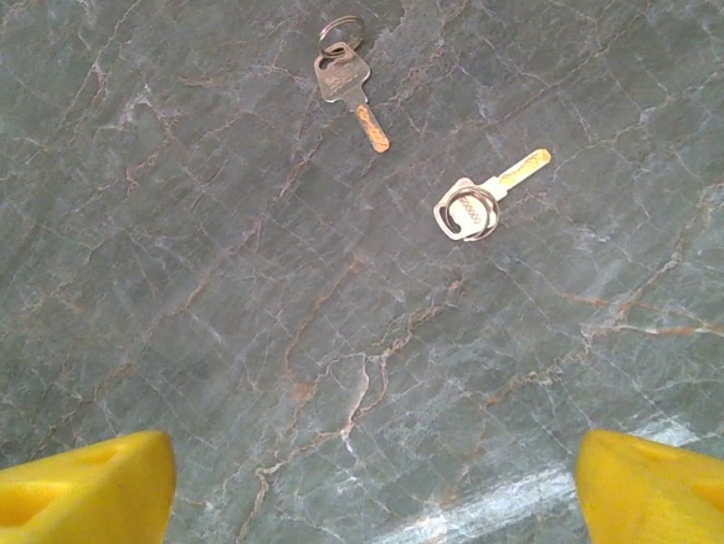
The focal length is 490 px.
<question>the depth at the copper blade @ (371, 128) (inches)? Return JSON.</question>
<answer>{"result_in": 8.5}</answer>
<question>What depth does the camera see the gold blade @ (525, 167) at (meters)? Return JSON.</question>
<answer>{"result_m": 0.199}</answer>
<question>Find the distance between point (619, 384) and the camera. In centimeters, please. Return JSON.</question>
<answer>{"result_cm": 19.3}</answer>
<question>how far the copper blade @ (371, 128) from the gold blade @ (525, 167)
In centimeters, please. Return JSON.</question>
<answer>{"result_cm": 6.8}</answer>
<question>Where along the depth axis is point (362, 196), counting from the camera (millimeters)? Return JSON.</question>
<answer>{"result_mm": 217}</answer>
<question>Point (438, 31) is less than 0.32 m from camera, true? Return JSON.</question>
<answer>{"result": true}</answer>
